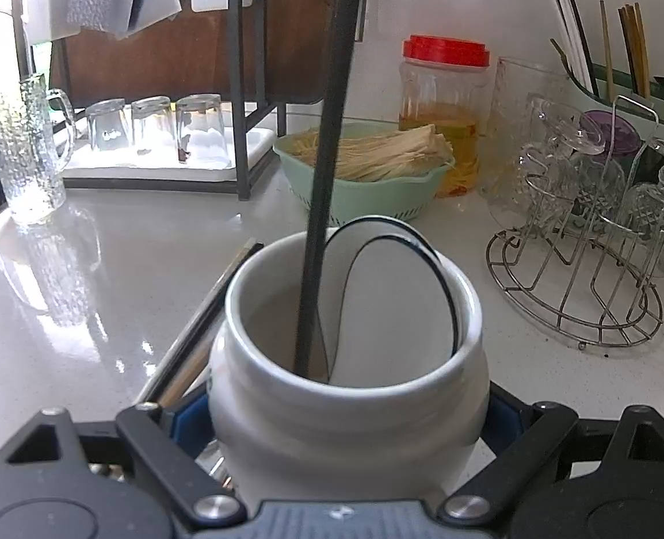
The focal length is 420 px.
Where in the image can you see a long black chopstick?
(321, 157)

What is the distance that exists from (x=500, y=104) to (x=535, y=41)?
110 millimetres

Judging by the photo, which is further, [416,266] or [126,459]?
[416,266]

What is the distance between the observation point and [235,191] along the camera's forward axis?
0.417 metres

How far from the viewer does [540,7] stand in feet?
1.239

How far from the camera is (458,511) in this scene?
5.5cm

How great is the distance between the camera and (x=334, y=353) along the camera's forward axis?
12.4 cm

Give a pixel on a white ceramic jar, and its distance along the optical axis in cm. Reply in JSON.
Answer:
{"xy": [348, 444], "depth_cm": 7.7}

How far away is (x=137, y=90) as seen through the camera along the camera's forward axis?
0.454 m

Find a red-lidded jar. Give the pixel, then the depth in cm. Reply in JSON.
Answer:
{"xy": [443, 111], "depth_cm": 40.5}

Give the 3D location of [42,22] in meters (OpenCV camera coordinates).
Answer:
(-0.326, -0.279, 0.333)

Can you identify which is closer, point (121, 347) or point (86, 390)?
point (86, 390)

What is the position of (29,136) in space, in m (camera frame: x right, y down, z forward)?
(-0.325, -0.144, 0.354)

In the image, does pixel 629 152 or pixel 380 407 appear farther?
pixel 629 152

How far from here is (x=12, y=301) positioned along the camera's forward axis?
0.278 meters

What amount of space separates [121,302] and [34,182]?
0.767 feet

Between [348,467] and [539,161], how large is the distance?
11.79 inches

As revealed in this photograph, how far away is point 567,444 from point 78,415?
0.789 feet

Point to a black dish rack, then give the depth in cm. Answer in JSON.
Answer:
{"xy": [238, 71], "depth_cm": 34.3}

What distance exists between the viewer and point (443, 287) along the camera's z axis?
103 millimetres

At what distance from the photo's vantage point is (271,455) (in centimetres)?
8.1
